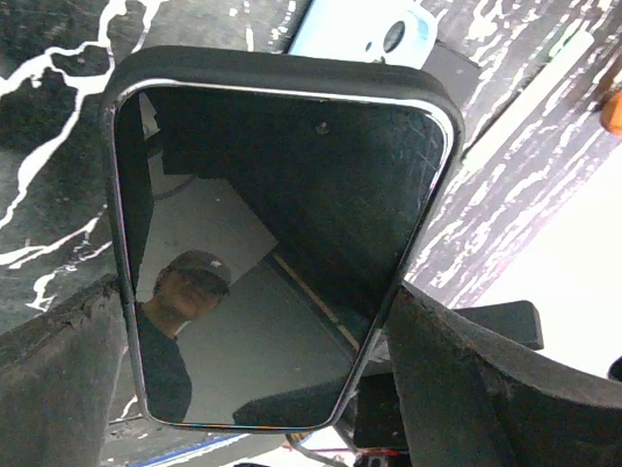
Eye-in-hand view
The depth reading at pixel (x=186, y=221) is 11.0 cm.
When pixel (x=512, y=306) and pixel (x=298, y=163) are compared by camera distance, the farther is pixel (x=512, y=306).
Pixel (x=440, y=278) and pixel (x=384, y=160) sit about 49.2 cm from each other.
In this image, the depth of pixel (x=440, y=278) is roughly 57.4 cm.
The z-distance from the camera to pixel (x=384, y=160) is 10.4 cm.
